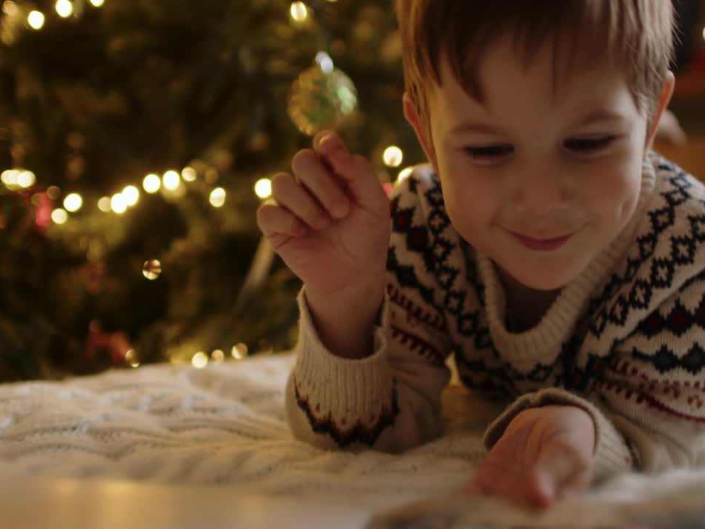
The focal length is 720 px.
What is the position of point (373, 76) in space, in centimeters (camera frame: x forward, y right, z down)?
(132, 4, -34)

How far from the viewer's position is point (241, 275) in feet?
4.24

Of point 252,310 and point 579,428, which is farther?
point 252,310

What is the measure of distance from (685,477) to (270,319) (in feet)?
2.61

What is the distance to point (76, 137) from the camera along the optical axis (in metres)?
1.21

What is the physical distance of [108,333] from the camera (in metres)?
1.22

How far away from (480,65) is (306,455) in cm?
35

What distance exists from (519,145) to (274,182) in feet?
0.67

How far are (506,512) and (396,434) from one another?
275mm

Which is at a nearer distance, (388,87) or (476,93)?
(476,93)

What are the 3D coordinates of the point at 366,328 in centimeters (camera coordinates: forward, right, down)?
(67, 1, 6)

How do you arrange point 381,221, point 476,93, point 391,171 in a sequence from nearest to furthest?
1. point 476,93
2. point 381,221
3. point 391,171

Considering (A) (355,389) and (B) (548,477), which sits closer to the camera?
(B) (548,477)

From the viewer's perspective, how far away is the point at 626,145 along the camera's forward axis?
1.78 feet

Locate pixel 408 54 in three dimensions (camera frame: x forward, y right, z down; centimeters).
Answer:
(61, 5, -18)

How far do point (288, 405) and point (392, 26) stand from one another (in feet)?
2.89

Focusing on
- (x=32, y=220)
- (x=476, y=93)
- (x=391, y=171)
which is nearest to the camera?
(x=476, y=93)

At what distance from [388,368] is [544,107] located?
11.0 inches

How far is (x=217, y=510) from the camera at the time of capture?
443 mm

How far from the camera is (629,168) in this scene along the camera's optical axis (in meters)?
0.55

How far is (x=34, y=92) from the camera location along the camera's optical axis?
1106 mm

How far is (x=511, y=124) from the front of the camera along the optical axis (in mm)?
520

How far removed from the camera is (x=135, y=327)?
123 centimetres
